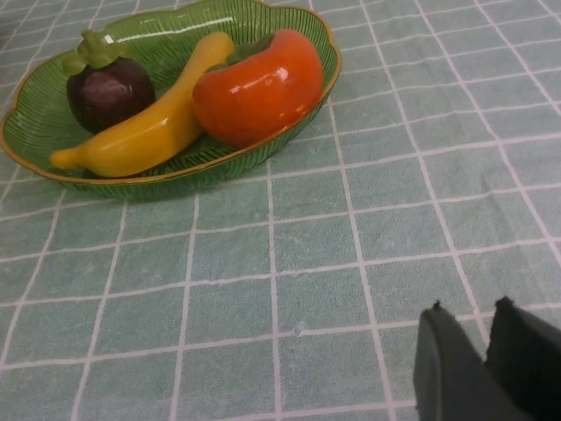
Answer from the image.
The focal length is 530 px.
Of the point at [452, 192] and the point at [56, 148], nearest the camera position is the point at [452, 192].
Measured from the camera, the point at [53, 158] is 35 cm away.
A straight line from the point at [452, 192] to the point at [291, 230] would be 10 cm long.
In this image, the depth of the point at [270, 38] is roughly 35 cm.
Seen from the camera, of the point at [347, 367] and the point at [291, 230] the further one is the point at [291, 230].
